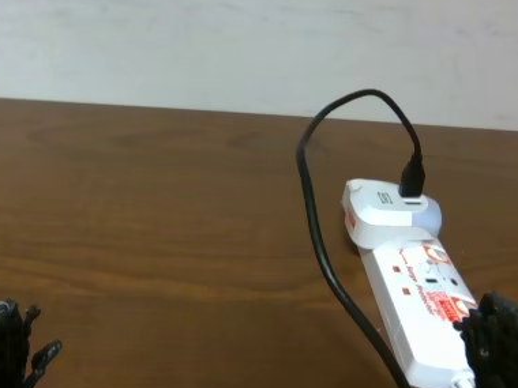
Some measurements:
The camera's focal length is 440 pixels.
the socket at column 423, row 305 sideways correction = right: 5 inches
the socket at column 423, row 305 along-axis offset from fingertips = 7 inches
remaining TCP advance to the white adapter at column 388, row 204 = 9 inches
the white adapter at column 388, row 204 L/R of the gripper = right
